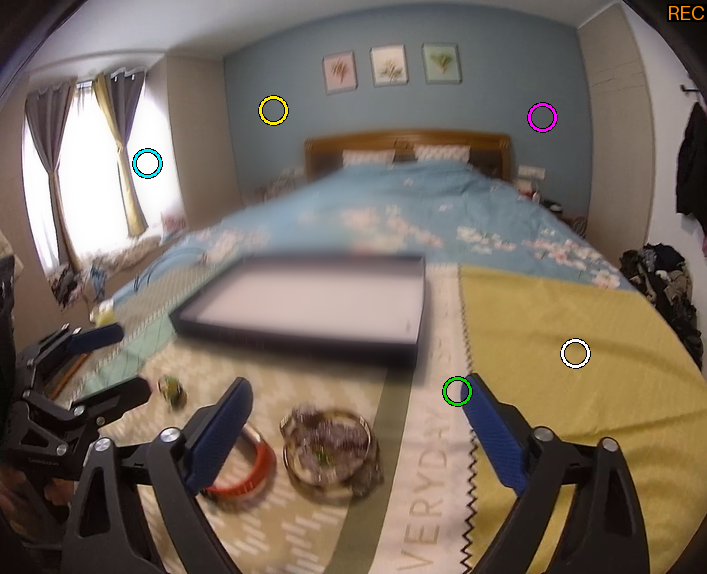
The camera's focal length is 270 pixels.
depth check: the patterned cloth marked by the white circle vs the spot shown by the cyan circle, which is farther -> the spot shown by the cyan circle
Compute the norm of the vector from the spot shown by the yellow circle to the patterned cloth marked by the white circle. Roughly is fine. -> 295 cm
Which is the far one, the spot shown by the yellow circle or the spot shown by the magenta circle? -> the spot shown by the yellow circle
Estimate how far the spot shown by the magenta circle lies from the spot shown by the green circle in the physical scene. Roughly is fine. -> 253 cm
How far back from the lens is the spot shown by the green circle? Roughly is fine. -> 20 cm
